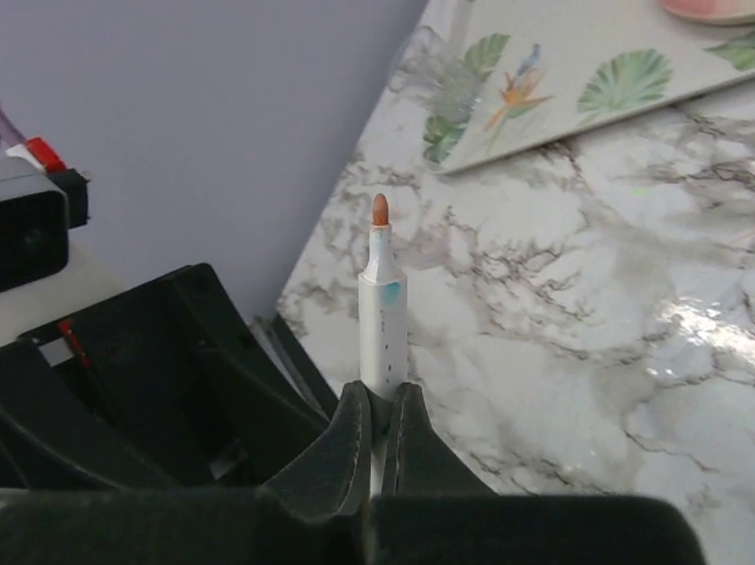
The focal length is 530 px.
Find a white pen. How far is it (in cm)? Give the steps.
Pixel: (382, 280)
Opposite edges: (360, 344), (406, 344)
Size in the image = 406 - 360 = 46 px
Actual size ≈ 1.2 cm
Depth = focal length × actual size / size in the image = 530 × 1.2 / 46 = 13.8 cm
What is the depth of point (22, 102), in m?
0.534
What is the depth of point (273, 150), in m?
0.672
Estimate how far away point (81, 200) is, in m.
0.201
